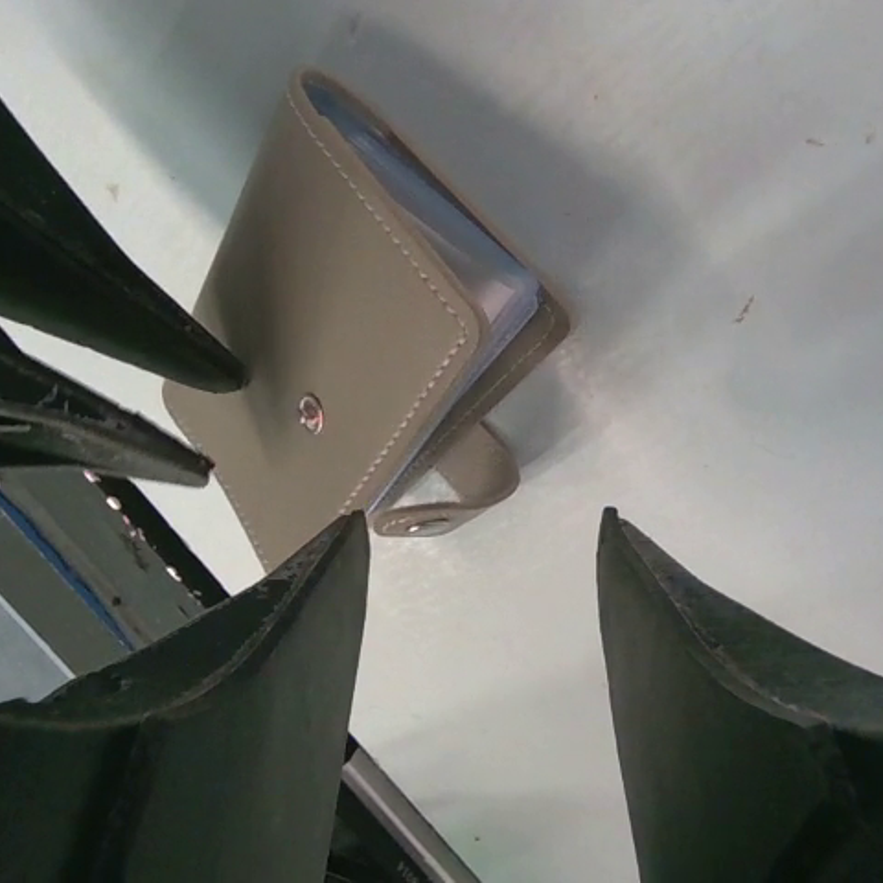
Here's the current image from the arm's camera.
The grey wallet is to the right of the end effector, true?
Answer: no
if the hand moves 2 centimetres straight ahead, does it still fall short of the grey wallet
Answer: yes
